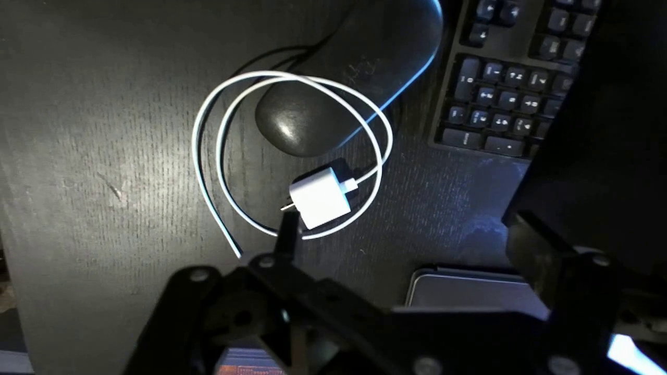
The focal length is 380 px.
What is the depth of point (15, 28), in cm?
29.4
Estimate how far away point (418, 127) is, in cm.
34.8
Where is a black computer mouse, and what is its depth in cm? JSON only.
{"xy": [376, 55], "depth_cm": 28.7}
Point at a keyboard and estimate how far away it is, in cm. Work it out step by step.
Location: (513, 53)
Edges: (442, 59), (572, 83)
Apparent size = sqrt((572 - 442)^2 + (83 - 59)^2) = 132 px
Real size: about 10.4 cm
Distance from the camera = focal length * real size / apparent size = 380 * 10.4 / 132 = 29.9 cm
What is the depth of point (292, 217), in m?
0.15
